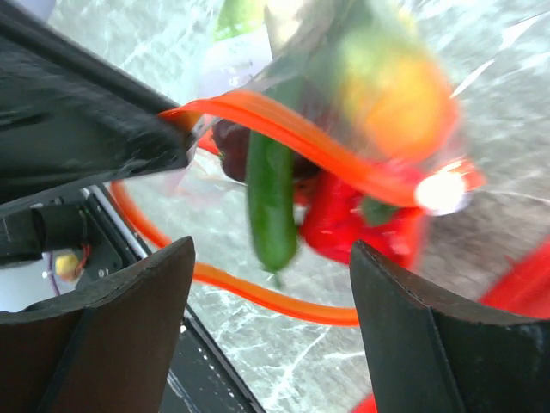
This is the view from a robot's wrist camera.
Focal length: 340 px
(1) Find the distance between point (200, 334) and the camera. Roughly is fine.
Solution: 16 inches.
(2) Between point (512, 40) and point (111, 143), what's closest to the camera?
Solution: Point (111, 143).
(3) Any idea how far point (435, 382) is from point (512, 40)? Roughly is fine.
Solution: 11 inches.
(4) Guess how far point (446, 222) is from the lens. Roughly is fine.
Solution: 11 inches.
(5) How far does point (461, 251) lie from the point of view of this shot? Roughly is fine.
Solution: 11 inches.
